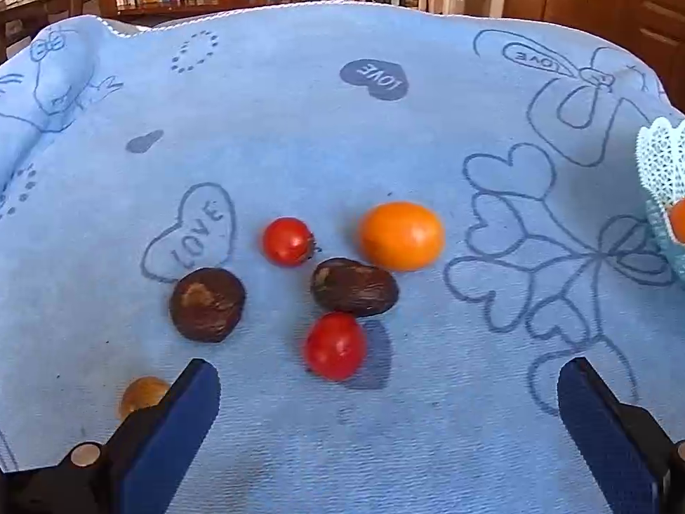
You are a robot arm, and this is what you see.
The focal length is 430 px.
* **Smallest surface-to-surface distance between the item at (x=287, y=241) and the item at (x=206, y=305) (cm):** 2.7
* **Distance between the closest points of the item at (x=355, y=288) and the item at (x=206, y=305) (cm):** 3.4
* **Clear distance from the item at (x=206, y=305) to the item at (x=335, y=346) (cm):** 3.7
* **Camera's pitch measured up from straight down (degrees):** 40
